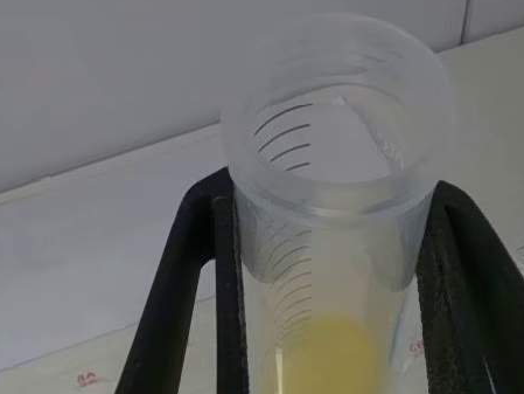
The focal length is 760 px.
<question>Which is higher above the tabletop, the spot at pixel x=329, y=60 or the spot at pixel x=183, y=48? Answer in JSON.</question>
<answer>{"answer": "spot at pixel x=329, y=60"}</answer>
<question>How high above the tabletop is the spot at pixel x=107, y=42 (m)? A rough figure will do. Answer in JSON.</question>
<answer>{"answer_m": 0.07}</answer>
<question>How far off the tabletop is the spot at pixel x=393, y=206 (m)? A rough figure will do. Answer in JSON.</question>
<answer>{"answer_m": 0.22}</answer>
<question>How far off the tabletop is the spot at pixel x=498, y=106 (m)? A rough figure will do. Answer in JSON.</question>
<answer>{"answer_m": 0.00}</answer>
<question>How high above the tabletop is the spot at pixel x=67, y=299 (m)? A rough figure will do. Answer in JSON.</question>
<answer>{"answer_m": 0.00}</answer>
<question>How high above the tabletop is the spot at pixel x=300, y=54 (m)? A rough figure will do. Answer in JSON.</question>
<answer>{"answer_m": 0.23}</answer>
